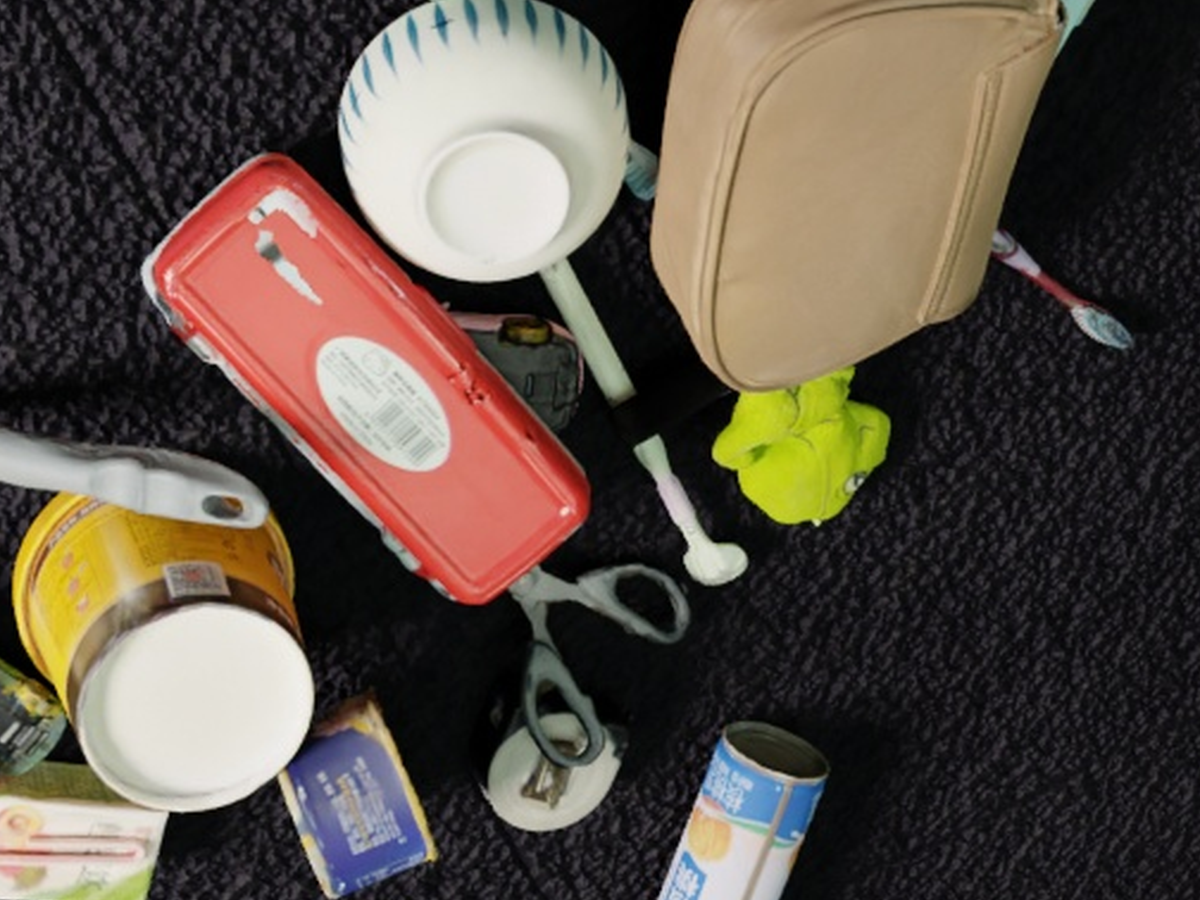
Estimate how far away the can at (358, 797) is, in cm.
92.4
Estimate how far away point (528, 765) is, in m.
0.992
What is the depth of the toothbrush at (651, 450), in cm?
96.3
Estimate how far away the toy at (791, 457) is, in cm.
97.4
